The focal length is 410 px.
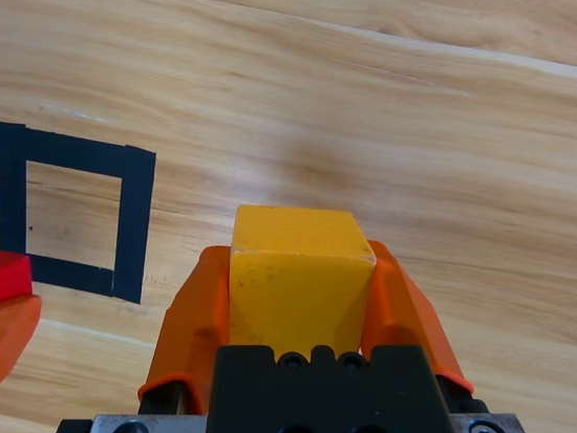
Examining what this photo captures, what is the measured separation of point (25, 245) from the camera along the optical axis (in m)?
0.265

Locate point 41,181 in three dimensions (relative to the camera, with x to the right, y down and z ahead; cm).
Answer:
(-15.6, -2.2, 25.4)

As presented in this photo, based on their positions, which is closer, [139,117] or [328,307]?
[328,307]

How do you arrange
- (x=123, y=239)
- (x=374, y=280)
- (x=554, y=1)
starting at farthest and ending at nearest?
(x=123, y=239) → (x=554, y=1) → (x=374, y=280)

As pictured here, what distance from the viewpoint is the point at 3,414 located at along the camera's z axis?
0.300 m

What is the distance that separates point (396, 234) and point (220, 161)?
0.372ft

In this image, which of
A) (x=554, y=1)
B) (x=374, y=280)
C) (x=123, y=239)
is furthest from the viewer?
(x=123, y=239)

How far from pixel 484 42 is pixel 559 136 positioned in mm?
67

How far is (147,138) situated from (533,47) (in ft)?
0.713

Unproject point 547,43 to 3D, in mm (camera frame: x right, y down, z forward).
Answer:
(134, -90, 220)

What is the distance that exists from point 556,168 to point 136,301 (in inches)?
10.56

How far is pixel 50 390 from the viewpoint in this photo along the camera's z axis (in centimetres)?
29.2

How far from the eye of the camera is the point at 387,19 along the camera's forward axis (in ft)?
0.725

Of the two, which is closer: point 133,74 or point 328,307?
point 328,307

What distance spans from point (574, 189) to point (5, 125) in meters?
0.338

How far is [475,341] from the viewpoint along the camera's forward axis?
26.3 cm

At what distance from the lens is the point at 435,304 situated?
25.9cm

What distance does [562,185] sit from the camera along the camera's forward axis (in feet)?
0.776

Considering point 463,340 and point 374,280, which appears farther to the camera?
point 463,340

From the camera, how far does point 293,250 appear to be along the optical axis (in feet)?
0.402

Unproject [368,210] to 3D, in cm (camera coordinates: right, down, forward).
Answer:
(4.7, -0.4, 24.7)

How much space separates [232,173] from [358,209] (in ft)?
0.255

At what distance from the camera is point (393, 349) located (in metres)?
0.083
